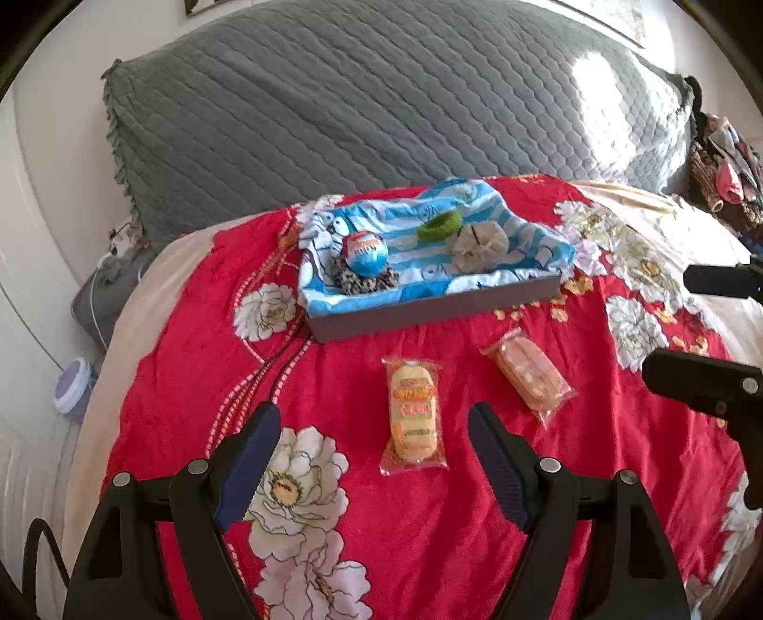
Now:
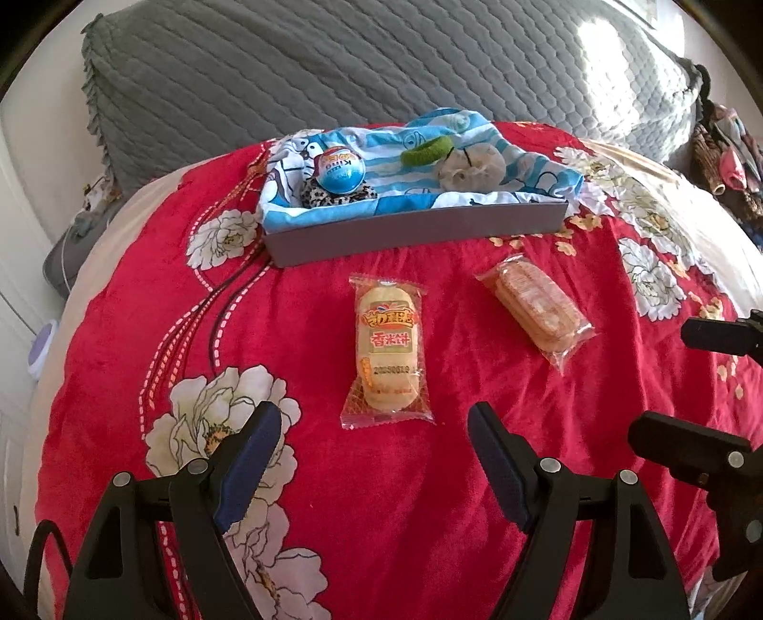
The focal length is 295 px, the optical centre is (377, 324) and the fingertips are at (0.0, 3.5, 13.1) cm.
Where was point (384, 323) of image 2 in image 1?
[411, 397]
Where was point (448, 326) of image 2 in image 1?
[460, 395]
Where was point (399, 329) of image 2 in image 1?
[422, 401]
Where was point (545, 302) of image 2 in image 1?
[535, 372]
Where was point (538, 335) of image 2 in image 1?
[528, 398]
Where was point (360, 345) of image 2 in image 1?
[393, 413]
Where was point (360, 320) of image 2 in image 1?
[392, 394]
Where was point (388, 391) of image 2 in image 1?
[414, 447]
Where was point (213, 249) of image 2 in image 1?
[258, 322]
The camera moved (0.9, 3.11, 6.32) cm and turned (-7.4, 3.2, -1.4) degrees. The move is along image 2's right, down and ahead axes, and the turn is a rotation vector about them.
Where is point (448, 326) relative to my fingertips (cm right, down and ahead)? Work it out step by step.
Same point in image 1: (460, 395)
Lens distortion: too large to triangulate
Depth ~ 21.0 cm
Right of the camera ~ 5.2 cm
Down from the camera ~ 0.2 cm
Offset = (right, down, depth) - fingertips = (5.2, 0.2, 21.0) - (0.0, 3.5, 13.1) = (5.2, -3.3, 7.9) cm
Would the fingertips close on that exact spot? no
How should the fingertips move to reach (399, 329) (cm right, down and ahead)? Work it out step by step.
Same point in image 1: (422, 401)
Lens distortion: too large to triangulate
Depth ~ 18.7 cm
Right of the camera = (x - centre x) * depth / focal length = (399 - 377) * 18.7 / 295 = 1.4 cm
Down from the camera = (y - centre y) * depth / focal length = (329 - 324) * 18.7 / 295 = 0.3 cm
Offset = (right, down, depth) - fingertips = (1.4, 0.3, 18.7) - (0.0, 3.5, 13.1) = (1.4, -3.2, 5.6) cm
Would the fingertips close on that exact spot? no
